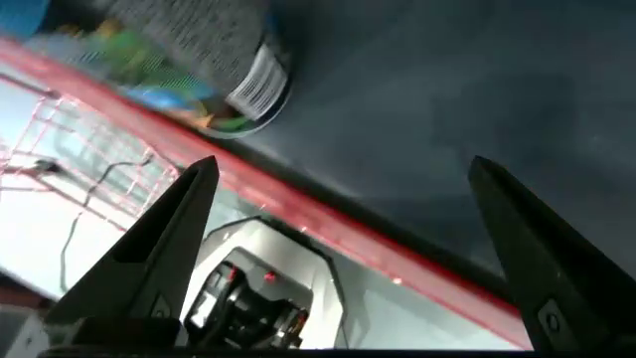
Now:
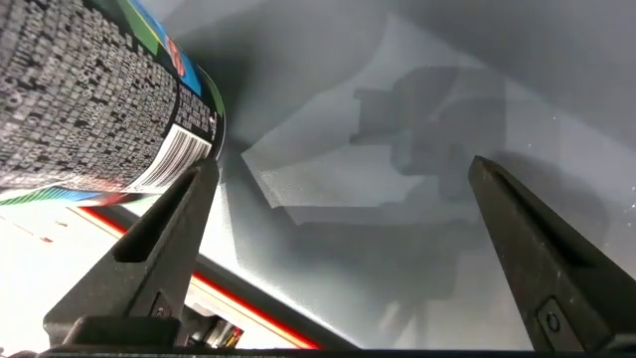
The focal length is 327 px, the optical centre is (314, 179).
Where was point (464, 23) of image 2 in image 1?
out of view
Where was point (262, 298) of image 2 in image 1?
[295, 181]
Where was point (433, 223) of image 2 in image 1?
[437, 110]
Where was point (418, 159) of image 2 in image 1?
[422, 59]
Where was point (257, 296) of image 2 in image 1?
[292, 180]
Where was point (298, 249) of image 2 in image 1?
[322, 138]
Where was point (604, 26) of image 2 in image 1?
out of view
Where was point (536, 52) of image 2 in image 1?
out of view
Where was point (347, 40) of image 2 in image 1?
out of view
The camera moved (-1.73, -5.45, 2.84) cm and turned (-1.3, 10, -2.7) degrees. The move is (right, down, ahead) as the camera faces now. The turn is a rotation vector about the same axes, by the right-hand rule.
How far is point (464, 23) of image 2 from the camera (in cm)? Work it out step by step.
Match in image 1: out of view, so can't triangulate
Depth ≈ 15.0 cm
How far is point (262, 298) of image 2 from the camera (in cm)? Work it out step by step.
Match in image 1: (295, 181)
Lens distortion: small
With the camera's turn undone = (295, 181) rotated by (1.3, -10, 2.7) degrees = (237, 171)
Shift in y = 171 - 298 = -127 px
Pixels from centre = 171 - 179 = -8 px
Depth = (focal length · move down - pixels from centre · move ahead) / shift = (327 · (-5.45) - (-8) · 2.84) / (-127) = (-1782.15 - (-22.72)) / (-127) = -1759.43 / (-127) = 13.9 cm
